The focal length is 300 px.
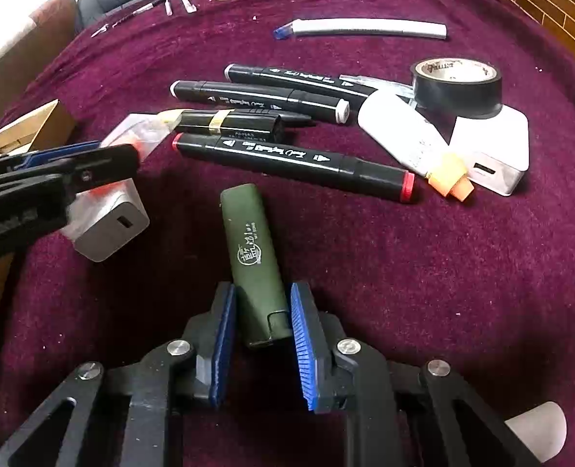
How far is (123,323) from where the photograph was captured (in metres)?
0.137

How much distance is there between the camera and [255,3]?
29.6 centimetres

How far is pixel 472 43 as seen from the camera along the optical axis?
19.2cm

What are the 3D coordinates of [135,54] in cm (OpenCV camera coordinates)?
(-19.3, -23.0, 29.9)

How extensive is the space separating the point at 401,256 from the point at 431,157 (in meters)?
0.048

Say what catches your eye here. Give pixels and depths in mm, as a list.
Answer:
- white charger block [106,225]: 142 mm
- dark green stick [255,263]: 127 mm
- orange cap [450,175]: 124 mm

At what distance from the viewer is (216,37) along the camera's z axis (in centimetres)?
26.6

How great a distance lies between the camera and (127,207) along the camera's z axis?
0.471 ft

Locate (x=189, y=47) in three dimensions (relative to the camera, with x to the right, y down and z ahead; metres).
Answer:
(-0.103, -0.200, 0.266)

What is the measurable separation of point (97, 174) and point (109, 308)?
0.247 ft

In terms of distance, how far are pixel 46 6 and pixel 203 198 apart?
1.891 metres

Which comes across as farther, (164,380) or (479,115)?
(479,115)

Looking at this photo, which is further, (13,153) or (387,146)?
(13,153)

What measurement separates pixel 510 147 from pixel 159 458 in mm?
177

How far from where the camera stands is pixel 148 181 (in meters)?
0.180

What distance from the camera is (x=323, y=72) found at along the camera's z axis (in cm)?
19.9

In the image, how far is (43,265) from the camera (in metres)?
0.167

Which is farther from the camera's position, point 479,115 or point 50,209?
point 479,115
